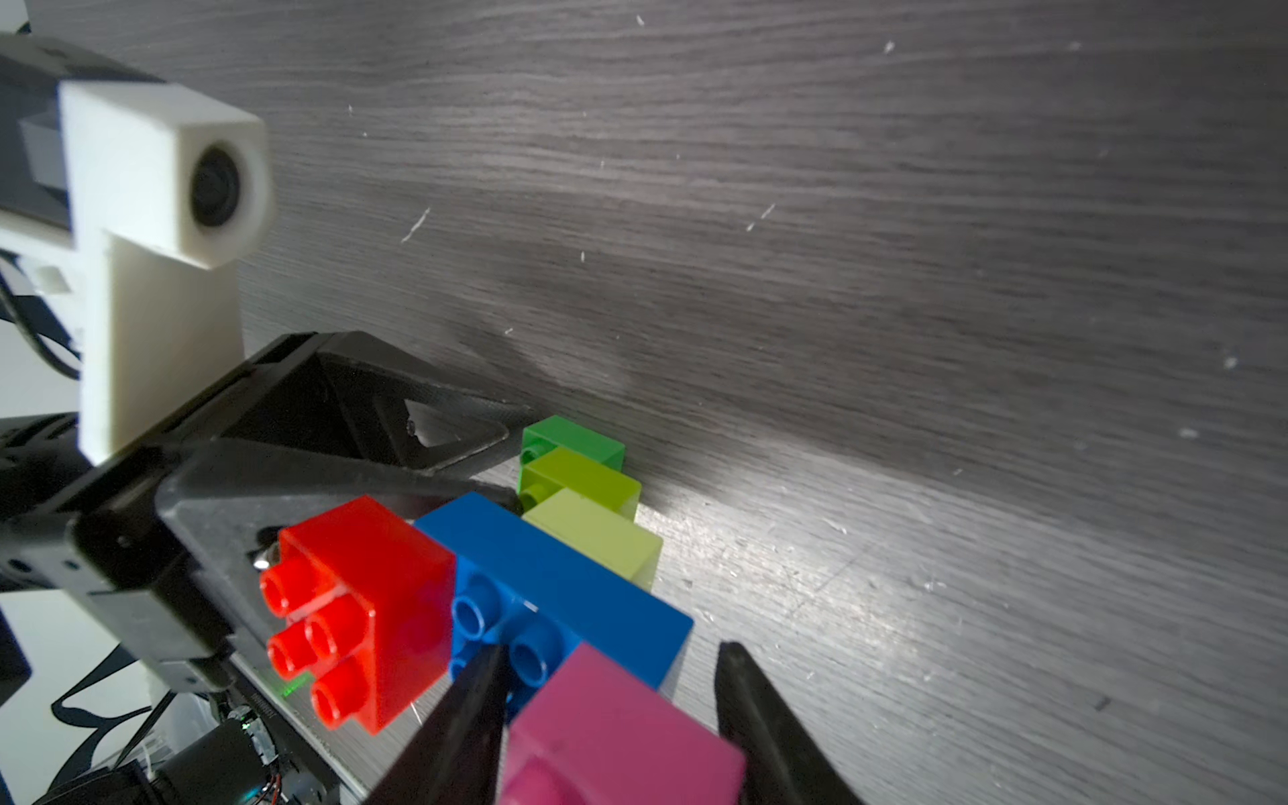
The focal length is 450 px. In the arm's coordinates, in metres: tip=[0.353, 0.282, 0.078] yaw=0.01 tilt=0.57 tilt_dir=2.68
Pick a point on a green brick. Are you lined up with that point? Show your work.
Green brick: pixel (610, 541)
Going straight down, the gripper lands at: (724, 530)
Error right in the picture ~ -0.015 m
Error up in the picture ~ 0.015 m (measured in the arm's xy plane; from this camera angle, the point appears below the landing spot)
Picture right, in the arm's axes = (cos(yaw), sin(yaw)) = (cos(0.01), sin(0.01)) = (1.000, 0.010)
Picture up, in the arm's axes = (-sin(yaw), cos(yaw)) = (-0.010, 1.000)
Move = error right * picture right + error up * picture up = -0.015 * (1.000, 0.010) + 0.015 * (-0.010, 1.000) = (-0.015, 0.015) m
New position = tip + move = (0.353, 0.282) + (-0.015, 0.015) = (0.338, 0.297) m
Length of the move = sqrt((-0.015)**2 + 0.015**2) = 0.021 m
Lined up (within 0.02 m)? 0.021 >= 0.02, so no
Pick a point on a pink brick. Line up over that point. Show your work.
Pink brick: pixel (606, 744)
Going straight down, the gripper lands at: (724, 530)
Error right in the picture ~ 0.010 m (measured in the arm's xy plane; from this camera angle, the point appears left of the landing spot)
Error up in the picture ~ 0.009 m (measured in the arm's xy plane; from this camera angle, the point appears below the landing spot)
Picture right, in the arm's axes = (cos(yaw), sin(yaw)) = (cos(0.01), sin(0.01)) = (1.000, 0.010)
Picture up, in the arm's axes = (-sin(yaw), cos(yaw)) = (-0.010, 1.000)
Move = error right * picture right + error up * picture up = 0.010 * (1.000, 0.010) + 0.009 * (-0.010, 1.000) = (0.010, 0.009) m
New position = tip + move = (0.353, 0.282) + (0.010, 0.009) = (0.363, 0.291) m
Length of the move = sqrt(0.010**2 + 0.009**2) = 0.013 m
Lined up before moving (within 0.02 m)? 0.013 < 0.02, so yes
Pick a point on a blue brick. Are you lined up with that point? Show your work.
Blue brick: pixel (547, 599)
Going straight down, the gripper lands at: (724, 530)
Error right in the picture ~ -0.013 m
Error up in the picture ~ 0.016 m (measured in the arm's xy plane; from this camera angle, the point appears below the landing spot)
Picture right, in the arm's axes = (cos(yaw), sin(yaw)) = (cos(0.01), sin(0.01)) = (1.000, 0.010)
Picture up, in the arm's axes = (-sin(yaw), cos(yaw)) = (-0.010, 1.000)
Move = error right * picture right + error up * picture up = -0.013 * (1.000, 0.010) + 0.016 * (-0.010, 1.000) = (-0.013, 0.016) m
New position = tip + move = (0.353, 0.282) + (-0.013, 0.016) = (0.340, 0.298) m
Length of the move = sqrt((-0.013)**2 + 0.016**2) = 0.021 m
Lined up (within 0.02 m)? 0.021 >= 0.02, so no
